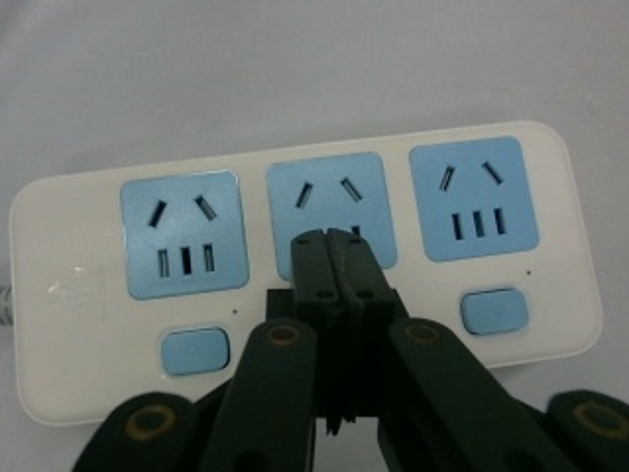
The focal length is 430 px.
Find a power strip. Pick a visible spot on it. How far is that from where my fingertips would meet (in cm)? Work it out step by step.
Where the fingertips would meet: pixel (327, 264), depth: about 11.4 cm
Power strip: pixel (150, 242), depth: about 12.3 cm
Forward = object depth - fingertip depth = 12.3 - 11.4 = 0.9 cm
Right of the fingertips: about -5.0 cm
Down from the fingertips: about -0.6 cm
Distance = sqrt(forward^2 + right^2 + down^2) = sqrt(0.9^2 + (-5.0)^2 + (-0.6)^2) = 5.1 cm
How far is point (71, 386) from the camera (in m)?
0.119
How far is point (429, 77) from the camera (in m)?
0.164
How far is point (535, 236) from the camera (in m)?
0.127
